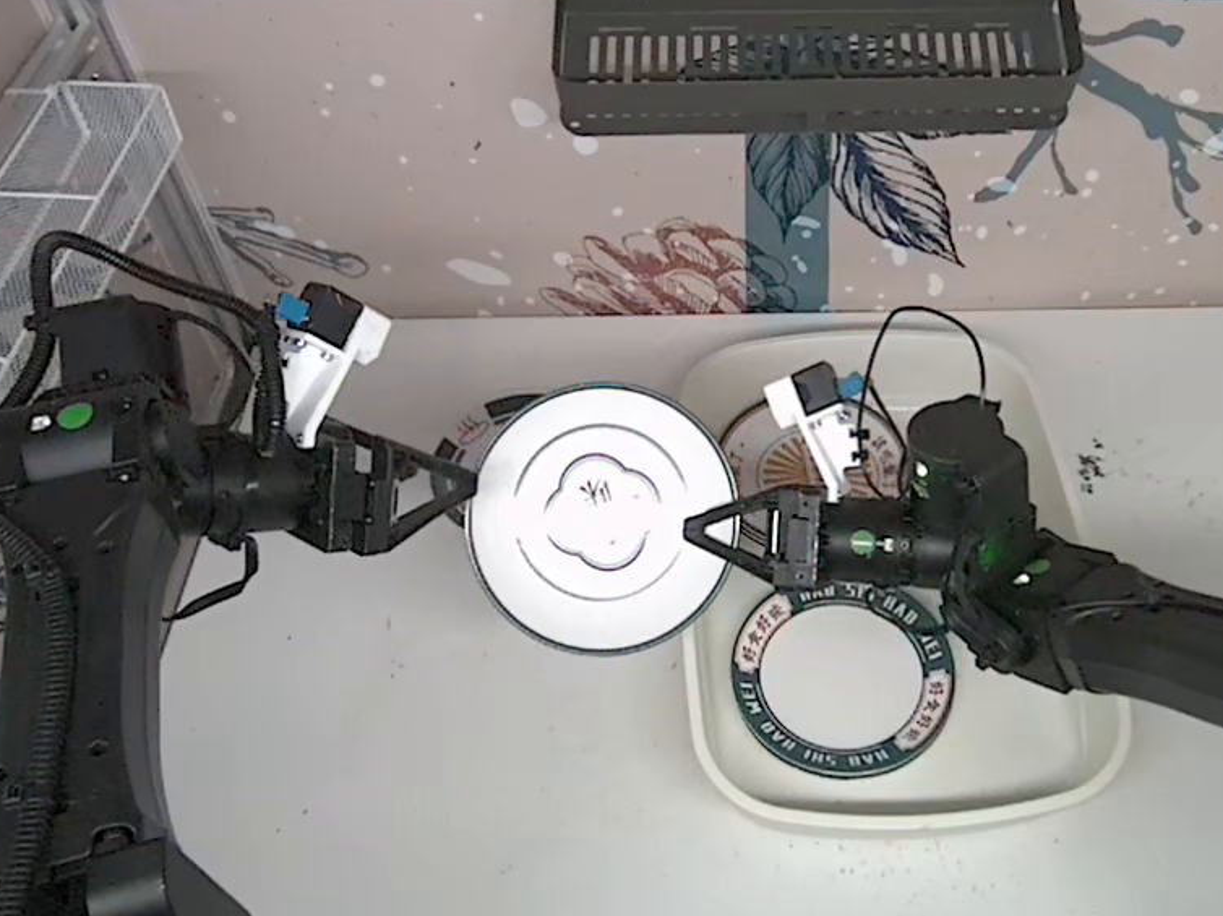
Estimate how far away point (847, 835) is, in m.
0.891
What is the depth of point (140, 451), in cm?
53.7
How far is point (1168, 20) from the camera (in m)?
1.027
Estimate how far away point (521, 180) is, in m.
1.132
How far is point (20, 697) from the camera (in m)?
0.459
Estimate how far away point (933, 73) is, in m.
1.068
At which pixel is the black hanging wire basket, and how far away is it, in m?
(639, 54), 0.955 m
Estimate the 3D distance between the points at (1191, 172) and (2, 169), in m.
1.016
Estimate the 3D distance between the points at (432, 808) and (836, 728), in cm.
31.8
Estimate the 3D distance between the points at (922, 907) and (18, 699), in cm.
62.8
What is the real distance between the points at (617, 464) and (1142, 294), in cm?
71.0
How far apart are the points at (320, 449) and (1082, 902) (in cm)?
62.1
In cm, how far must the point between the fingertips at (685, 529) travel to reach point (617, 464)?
6.4
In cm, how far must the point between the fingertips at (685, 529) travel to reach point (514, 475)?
12.0
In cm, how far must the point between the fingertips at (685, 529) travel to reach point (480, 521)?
13.6
